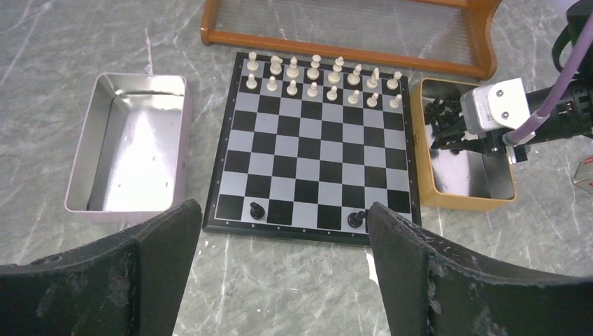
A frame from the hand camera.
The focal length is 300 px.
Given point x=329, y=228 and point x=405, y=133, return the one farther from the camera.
point x=405, y=133
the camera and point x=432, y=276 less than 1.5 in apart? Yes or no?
No
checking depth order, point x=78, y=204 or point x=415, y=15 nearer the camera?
point x=78, y=204
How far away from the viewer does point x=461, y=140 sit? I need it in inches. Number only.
16.2
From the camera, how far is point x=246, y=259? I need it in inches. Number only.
14.6
